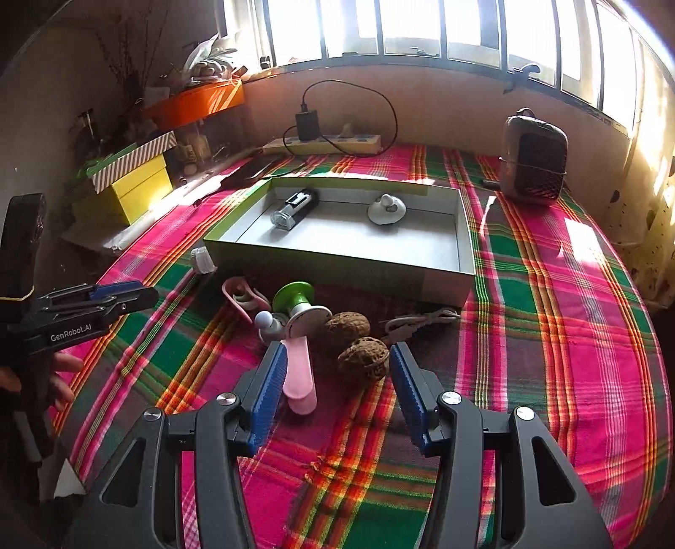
Estimate how far from the lens point (400, 322) is.
a: 0.094 m
b: 0.170 m
b: 0.170 m
Depth to point (486, 466), please.
a: 0.105 m
b: 0.206 m
c: 0.794 m
d: 0.404 m
a: 0.105 m
Point (333, 250) — depth?
a: 0.254 m
b: 0.420 m
a: 0.254 m
